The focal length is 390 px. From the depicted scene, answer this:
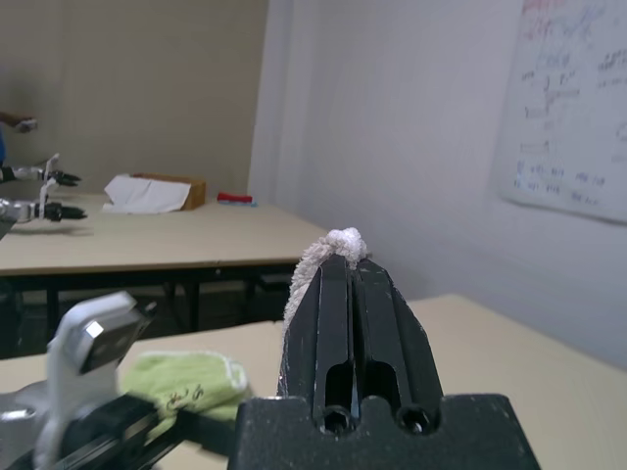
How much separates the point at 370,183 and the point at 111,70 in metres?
1.515

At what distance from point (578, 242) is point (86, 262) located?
1461mm

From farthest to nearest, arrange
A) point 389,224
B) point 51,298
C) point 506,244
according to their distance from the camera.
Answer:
point 389,224, point 506,244, point 51,298

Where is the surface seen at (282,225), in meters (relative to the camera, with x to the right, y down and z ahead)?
(-0.120, -0.052, 1.803)

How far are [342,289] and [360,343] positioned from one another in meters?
0.018

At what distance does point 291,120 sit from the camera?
264.6 cm

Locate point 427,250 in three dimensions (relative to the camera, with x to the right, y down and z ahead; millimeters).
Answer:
(532, 60, 1722)

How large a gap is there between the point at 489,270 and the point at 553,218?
0.986ft

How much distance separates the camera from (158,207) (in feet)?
5.594

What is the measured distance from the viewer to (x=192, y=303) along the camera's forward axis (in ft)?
4.358

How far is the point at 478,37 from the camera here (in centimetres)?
148.9

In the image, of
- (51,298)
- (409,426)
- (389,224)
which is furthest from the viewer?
(389,224)

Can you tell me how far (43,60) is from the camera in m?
1.889

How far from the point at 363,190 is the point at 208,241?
989 millimetres

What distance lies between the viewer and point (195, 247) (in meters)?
1.282

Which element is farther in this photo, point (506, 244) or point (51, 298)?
point (506, 244)

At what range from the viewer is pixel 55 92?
76.58 inches

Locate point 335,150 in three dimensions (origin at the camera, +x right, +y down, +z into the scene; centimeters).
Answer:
(16.0, -51.0, 227.4)

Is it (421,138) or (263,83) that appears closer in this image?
(421,138)

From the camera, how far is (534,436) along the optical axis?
585 mm

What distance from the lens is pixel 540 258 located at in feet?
4.302

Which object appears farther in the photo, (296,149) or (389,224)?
(296,149)

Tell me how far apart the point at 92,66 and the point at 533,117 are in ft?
6.839
